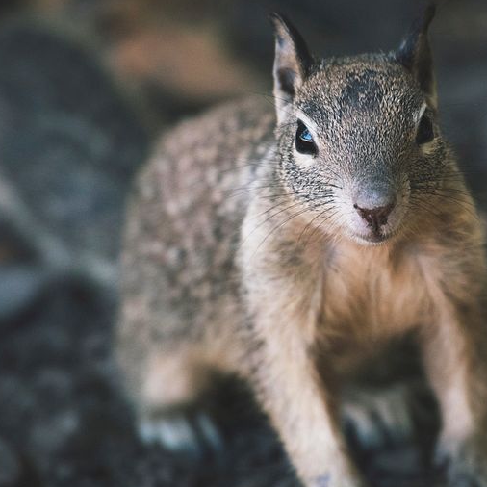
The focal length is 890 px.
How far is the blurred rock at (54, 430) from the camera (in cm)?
418.4
